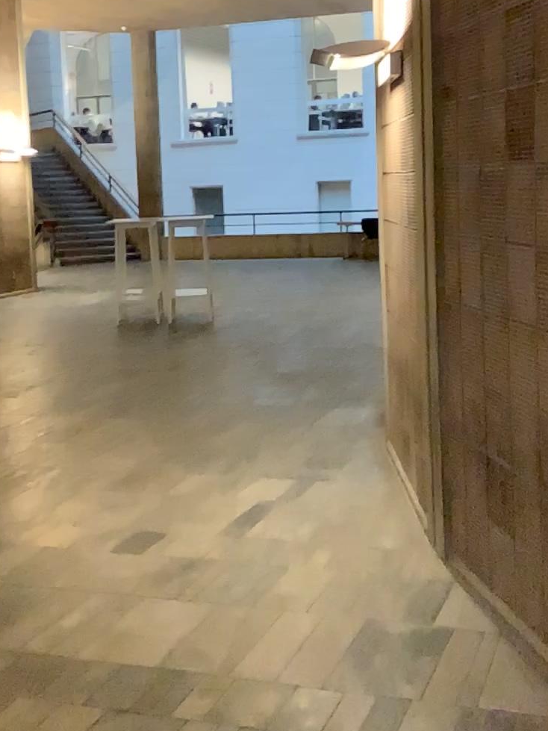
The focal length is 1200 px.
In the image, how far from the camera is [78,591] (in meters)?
4.55

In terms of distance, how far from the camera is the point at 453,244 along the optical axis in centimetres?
450

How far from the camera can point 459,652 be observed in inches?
155

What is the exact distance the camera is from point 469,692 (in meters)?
3.65

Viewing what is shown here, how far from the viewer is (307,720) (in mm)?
3503

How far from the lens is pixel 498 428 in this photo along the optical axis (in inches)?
162

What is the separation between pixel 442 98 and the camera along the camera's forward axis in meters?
4.49
